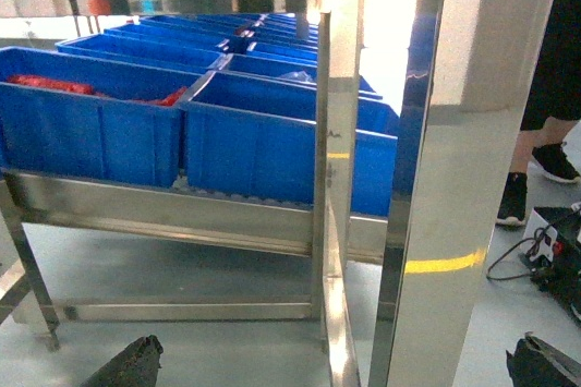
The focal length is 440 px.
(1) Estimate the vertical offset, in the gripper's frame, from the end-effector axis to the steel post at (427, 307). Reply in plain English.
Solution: Move 2.4 in down.
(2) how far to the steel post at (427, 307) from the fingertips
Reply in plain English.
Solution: approx 5.0 in
